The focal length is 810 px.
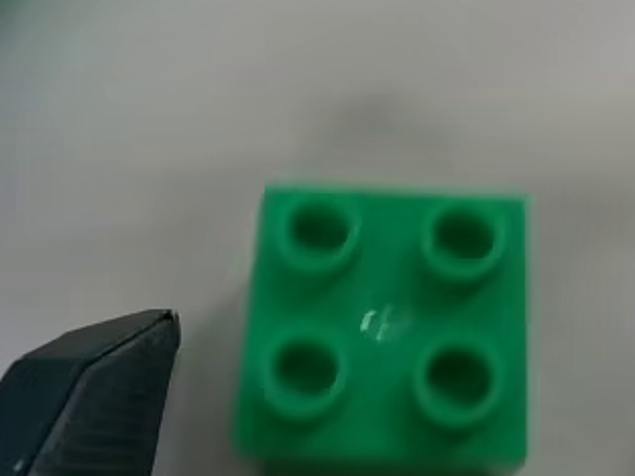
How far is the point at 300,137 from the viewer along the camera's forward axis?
0.411 ft

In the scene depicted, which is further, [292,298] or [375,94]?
[375,94]

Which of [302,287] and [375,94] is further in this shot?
[375,94]

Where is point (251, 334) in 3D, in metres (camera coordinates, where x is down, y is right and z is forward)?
(0.011, -0.007, 0.092)

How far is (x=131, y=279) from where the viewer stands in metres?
0.12

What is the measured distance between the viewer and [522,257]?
3.71 inches

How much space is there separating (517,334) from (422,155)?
0.128ft

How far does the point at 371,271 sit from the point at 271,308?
0.041ft

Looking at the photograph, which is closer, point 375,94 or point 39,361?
point 39,361

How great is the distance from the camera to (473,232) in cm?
9.6

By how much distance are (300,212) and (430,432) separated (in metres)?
0.03

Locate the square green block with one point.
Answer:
[383,330]

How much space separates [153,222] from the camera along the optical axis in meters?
0.12

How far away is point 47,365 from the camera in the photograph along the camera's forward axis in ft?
0.26

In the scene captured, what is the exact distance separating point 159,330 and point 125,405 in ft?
0.05

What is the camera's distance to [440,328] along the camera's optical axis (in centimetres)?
9.1

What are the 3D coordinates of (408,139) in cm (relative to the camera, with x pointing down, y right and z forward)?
(-1.5, 1.4, 12.3)

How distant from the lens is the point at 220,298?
11.6cm
